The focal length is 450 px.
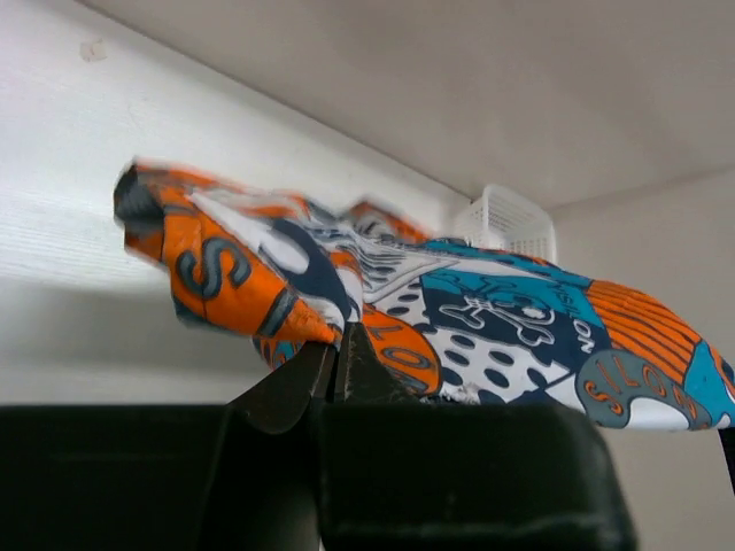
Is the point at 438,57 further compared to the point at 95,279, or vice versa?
the point at 438,57

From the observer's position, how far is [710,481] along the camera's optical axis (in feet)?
2.338

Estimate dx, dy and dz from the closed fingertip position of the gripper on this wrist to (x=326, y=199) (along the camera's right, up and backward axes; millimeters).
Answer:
(-49, 141, -547)

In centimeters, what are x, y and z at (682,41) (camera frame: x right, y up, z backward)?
(35.5, 26.4, -49.9)

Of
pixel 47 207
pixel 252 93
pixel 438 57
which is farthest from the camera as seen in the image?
pixel 252 93

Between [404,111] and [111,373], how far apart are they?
20.26 inches

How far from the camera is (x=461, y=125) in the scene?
0.691 metres

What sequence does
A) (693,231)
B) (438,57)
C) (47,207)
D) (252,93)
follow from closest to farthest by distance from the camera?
(47,207) → (438,57) → (252,93) → (693,231)

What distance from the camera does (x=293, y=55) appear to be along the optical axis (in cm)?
56.6

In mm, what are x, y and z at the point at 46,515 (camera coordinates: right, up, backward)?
(-21, -16, -29)

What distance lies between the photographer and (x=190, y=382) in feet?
1.713

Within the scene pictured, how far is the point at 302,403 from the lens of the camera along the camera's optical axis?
3.14 inches

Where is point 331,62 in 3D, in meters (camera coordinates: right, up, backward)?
(-0.040, 0.277, -0.573)

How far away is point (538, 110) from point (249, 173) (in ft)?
1.363

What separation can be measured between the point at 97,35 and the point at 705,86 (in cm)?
73.7

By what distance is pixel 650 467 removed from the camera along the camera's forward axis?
2.545 ft

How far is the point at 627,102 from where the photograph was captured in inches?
23.98

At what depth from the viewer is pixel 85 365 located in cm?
45.5

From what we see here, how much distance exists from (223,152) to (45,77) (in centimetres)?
20.0

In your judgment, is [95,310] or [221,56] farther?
[221,56]

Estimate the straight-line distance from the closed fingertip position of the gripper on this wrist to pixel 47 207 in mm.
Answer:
445

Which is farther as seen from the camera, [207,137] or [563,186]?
[563,186]

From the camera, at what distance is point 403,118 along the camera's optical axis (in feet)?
2.243

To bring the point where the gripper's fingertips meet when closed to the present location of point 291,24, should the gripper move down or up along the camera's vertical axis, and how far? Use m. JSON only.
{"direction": "up", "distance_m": 0.310}

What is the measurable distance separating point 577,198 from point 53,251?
89.5 cm

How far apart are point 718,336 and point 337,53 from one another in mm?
744

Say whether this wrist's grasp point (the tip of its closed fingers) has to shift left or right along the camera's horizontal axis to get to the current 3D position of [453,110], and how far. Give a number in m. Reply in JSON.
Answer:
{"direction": "right", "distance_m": 0.137}
